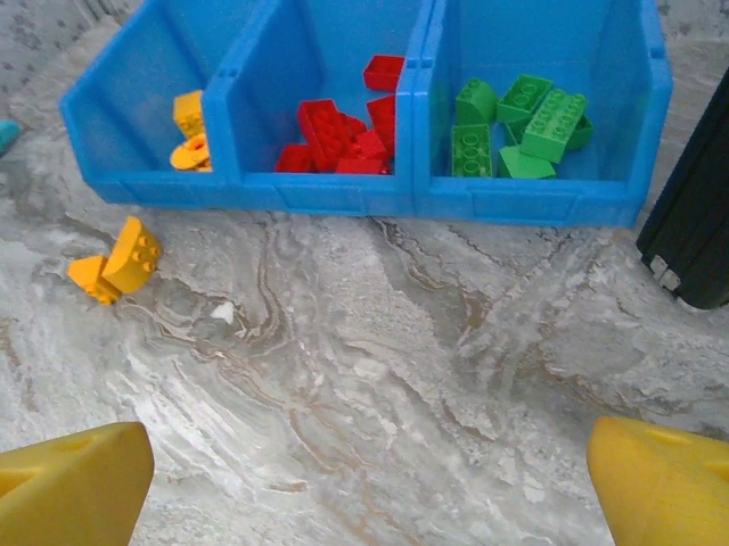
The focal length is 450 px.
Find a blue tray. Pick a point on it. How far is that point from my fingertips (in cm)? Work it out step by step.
Where the fingertips would meet: at (371, 441), depth ~ 9.3 cm
Blue tray: at (342, 193), depth ~ 34.5 cm
Ahead = object depth - fingertip depth = 34.5 - 9.3 = 25.2 cm
Right of the fingertips ~ -1.9 cm
Down from the fingertips ~ -9.7 cm
Straight-line distance = sqrt(ahead**2 + right**2 + down**2) = sqrt(25.2**2 + (-1.9)**2 + (-9.7)**2) = 27.1 cm
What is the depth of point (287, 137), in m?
0.432
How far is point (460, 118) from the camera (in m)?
0.413
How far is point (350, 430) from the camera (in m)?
0.294
